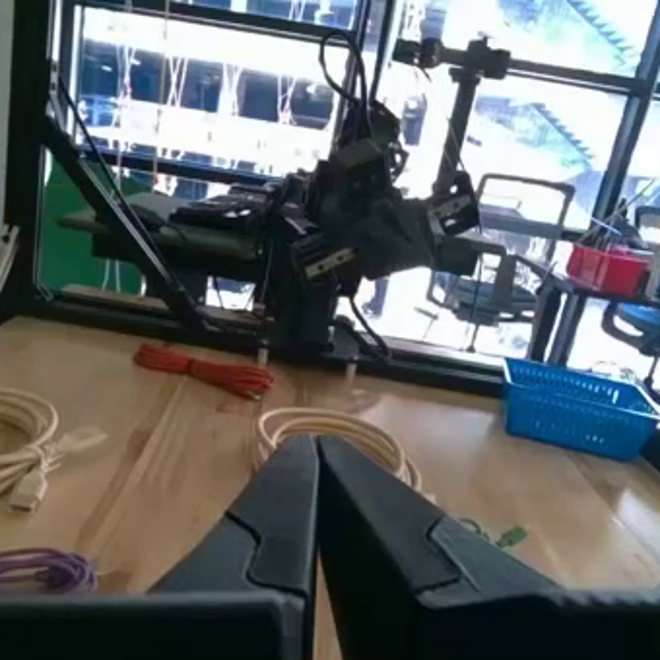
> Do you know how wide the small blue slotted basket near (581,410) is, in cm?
Probably around 14.7 centimetres.
